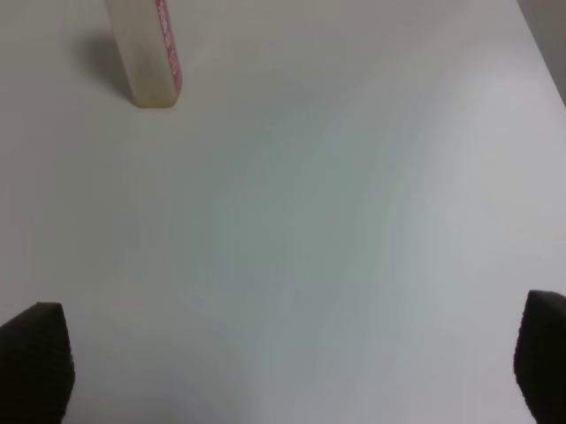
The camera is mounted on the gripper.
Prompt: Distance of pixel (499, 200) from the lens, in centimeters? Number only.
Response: 42.5

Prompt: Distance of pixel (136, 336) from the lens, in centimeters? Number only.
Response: 35.4

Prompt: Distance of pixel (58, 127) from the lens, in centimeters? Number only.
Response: 47.9

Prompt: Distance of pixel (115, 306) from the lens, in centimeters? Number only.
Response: 36.9

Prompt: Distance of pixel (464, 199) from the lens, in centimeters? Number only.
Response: 42.6

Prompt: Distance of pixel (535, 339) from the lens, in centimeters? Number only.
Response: 11.4

